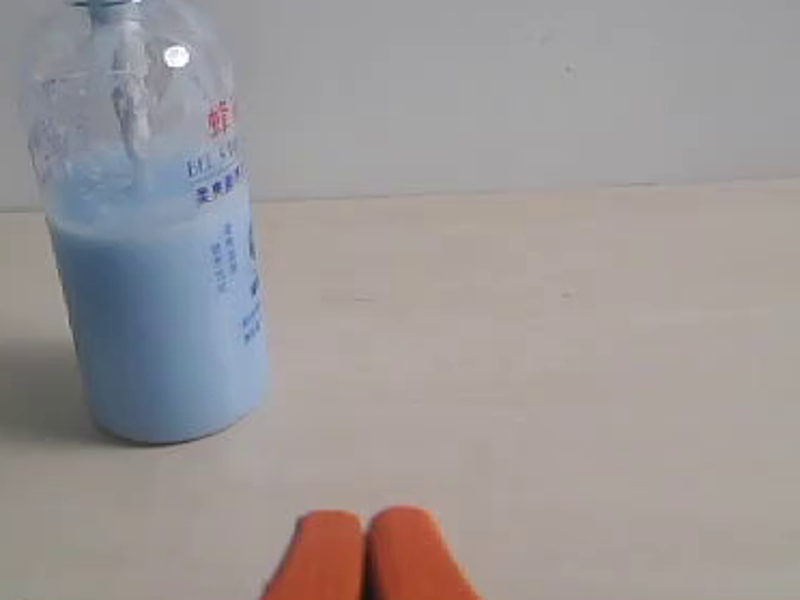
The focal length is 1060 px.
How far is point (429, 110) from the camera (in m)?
0.678
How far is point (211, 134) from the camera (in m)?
0.427
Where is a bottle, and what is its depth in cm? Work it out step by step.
Position in the image: (127, 91)
Edge pixels: (31, 144), (235, 112)
Apparent size = √((235 − 31)² + (144 − 112)²) = 206 px
True size ≈ 8.3 cm
Distance from the camera = focal length × true size ÷ apparent size = 1060 × 8.3 ÷ 206 = 42.7 cm
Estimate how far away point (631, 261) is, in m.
0.605
